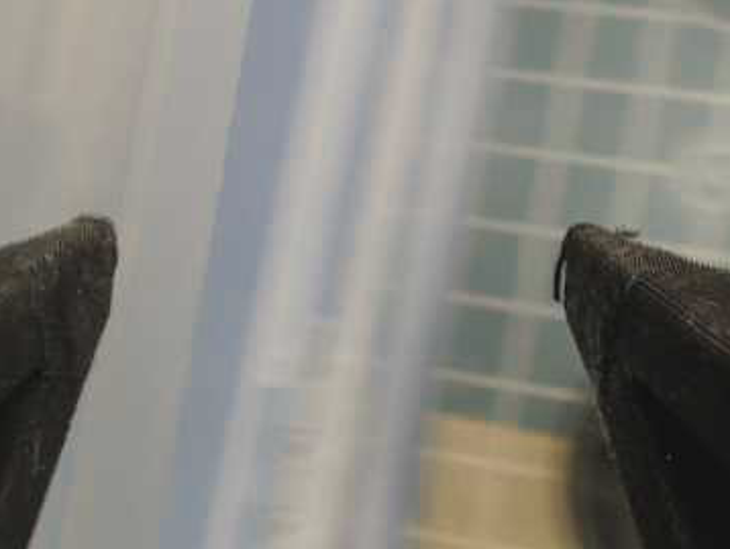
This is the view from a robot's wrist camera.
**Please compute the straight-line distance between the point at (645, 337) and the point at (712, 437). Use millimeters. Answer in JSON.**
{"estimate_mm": 20}

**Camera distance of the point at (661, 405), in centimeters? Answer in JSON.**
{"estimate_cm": 14.0}

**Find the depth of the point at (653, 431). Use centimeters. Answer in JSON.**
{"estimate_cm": 14.2}

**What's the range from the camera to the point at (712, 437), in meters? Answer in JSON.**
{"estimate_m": 0.120}

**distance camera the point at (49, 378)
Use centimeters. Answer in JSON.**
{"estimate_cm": 14.5}

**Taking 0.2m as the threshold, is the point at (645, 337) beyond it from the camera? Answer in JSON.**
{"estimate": false}

